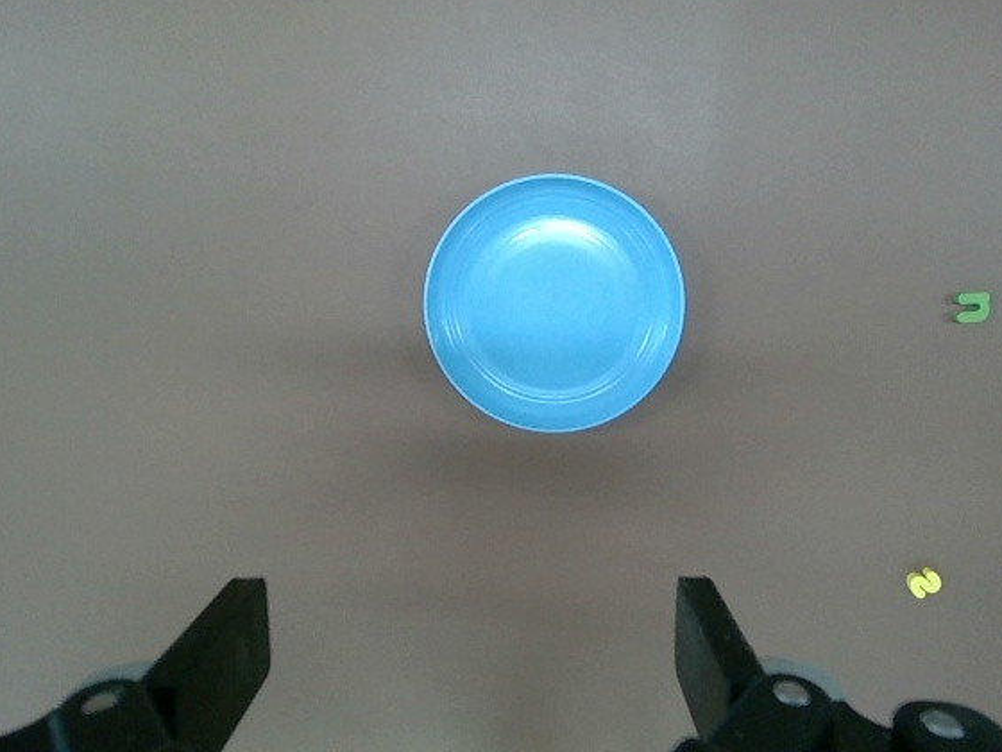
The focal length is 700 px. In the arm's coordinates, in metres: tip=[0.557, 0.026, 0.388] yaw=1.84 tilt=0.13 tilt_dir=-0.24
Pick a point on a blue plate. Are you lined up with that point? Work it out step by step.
Blue plate: pixel (555, 303)
Going straight down, the gripper lands at: (534, 311)
Offset right in the image ≈ 0.016 m
Offset up in the image ≈ 0.006 m
Image right, in the arm's axes = (cos(yaw), sin(yaw)) = (cos(1.84), sin(1.84)) = (-0.266, 0.964)
Image up, in the arm's axes = (-sin(yaw), cos(yaw)) = (-0.964, -0.266)
Move = offset right × image right + offset up × image up = 0.016 × (-0.266, 0.964) + 0.006 × (-0.964, -0.266) = (-0.010, 0.014) m
New position = tip + move = (0.557, 0.026) + (-0.010, 0.014) = (0.547, 0.040) m
Length of the move = √((-0.010)² + 0.014²) = 0.017 m
Lined up (within 0.02 m)? 0.017 < 0.02, so yes
